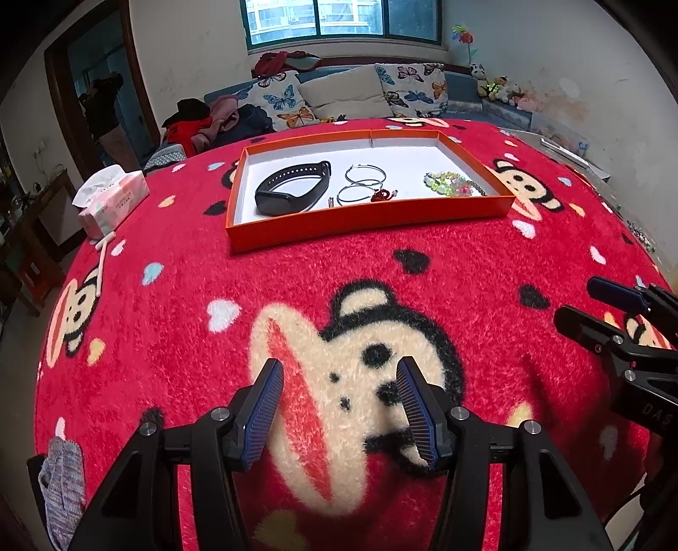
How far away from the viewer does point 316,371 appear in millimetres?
157

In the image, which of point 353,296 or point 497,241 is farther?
point 497,241

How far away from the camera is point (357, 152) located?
334 millimetres

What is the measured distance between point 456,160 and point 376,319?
0.29 m

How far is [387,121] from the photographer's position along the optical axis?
44.4 centimetres

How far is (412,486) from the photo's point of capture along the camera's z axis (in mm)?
111

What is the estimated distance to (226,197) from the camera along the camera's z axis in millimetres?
289

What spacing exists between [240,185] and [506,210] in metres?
0.31

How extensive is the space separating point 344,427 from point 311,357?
0.164 feet

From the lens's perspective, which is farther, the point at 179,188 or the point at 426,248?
the point at 179,188

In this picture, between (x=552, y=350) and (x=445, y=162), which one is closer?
(x=552, y=350)

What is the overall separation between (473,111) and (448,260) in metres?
2.40

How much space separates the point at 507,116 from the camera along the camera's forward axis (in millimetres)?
1386

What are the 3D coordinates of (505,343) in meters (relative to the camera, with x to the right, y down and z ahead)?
(0.119, 0.035, 0.157)

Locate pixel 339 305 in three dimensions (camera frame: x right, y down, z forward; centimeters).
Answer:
(0.0, 0.8, 18.5)

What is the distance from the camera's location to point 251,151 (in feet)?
1.02

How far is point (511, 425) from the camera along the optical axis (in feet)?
0.40

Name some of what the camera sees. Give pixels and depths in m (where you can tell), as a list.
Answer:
- beaded bracelet (451, 186)
- orange tray (368, 220): 0.223 m
- red blanket (423, 271): 0.202 m
- small red charm (381, 196)
